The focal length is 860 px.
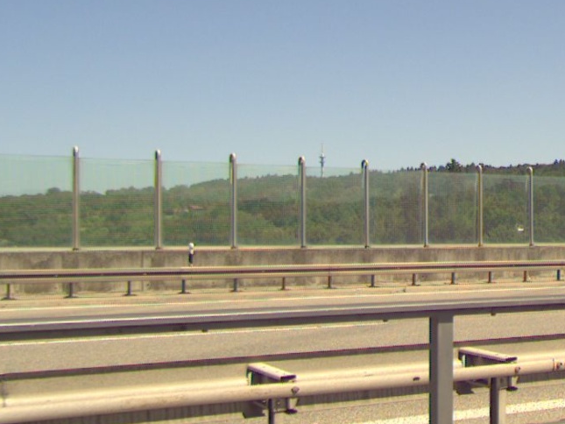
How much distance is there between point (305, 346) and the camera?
11.3 meters

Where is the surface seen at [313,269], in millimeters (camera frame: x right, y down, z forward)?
(884, 1512, 23987)

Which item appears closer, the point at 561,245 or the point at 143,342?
the point at 143,342

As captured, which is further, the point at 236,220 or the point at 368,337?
the point at 236,220

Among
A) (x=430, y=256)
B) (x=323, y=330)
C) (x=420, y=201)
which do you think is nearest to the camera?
(x=323, y=330)

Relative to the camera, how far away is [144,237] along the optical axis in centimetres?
2373

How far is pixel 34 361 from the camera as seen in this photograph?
1044 centimetres

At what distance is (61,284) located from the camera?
75.1ft

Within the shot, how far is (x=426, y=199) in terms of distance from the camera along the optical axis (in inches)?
1038

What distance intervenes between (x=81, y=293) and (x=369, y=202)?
28.0ft

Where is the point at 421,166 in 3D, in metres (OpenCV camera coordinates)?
(4.37, -1.37, 26.74)

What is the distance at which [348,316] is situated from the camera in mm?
14971

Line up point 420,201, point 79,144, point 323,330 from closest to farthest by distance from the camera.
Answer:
point 323,330
point 79,144
point 420,201

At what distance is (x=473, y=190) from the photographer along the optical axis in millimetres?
27114

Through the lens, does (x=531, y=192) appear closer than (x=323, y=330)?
No

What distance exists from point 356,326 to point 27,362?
4980mm

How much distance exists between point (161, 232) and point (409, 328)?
40.0 ft

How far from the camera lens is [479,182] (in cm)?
2720

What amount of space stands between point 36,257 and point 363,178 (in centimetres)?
915

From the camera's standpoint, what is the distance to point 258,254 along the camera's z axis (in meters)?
24.5

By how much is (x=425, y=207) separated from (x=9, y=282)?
1159cm

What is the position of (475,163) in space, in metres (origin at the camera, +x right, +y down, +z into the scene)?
(6.19, -1.51, 27.21)

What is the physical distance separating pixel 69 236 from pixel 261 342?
41.0ft
